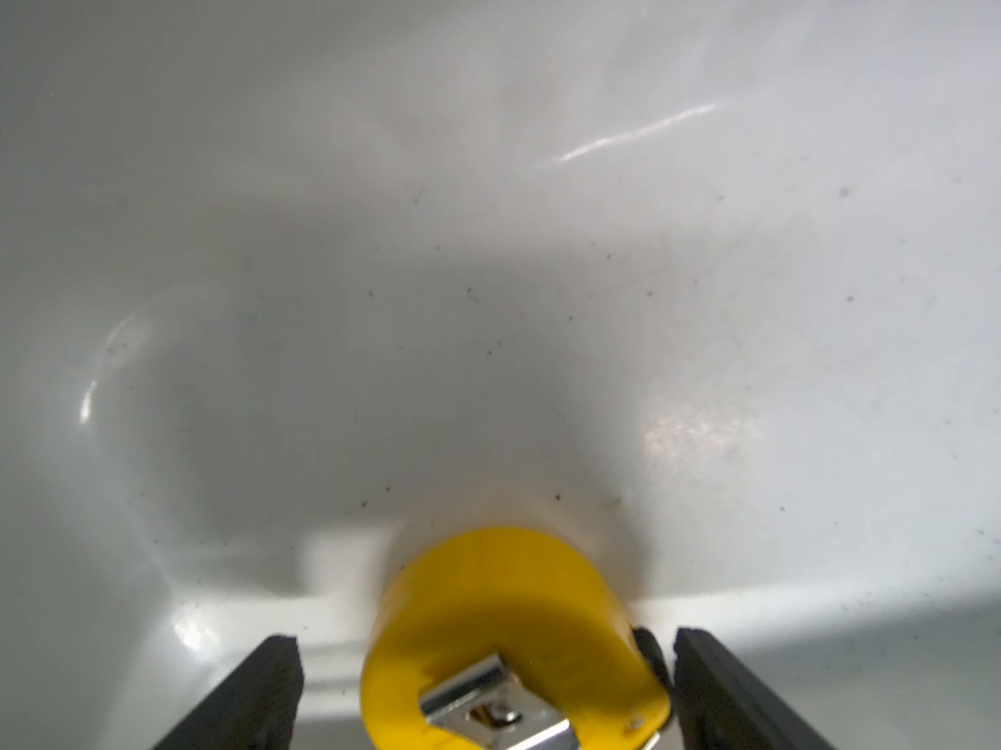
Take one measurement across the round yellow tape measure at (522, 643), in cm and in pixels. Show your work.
True span ≈ 5.0 cm
Edge pixels: (373, 643), (634, 643)
Span in pixels = 634 - 373 = 261 px
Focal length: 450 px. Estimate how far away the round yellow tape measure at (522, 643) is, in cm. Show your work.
Depth = focal length · true span / span in pixels = 450 · 5.0 / 261 = 8.6 cm
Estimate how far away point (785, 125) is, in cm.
7.0
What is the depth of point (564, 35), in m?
0.068
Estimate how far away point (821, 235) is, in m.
0.076
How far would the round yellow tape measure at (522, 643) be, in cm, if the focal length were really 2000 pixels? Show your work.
Depth = focal length · true span / span in pixels = 2000 · 5.0 / 261 = 38.3 cm
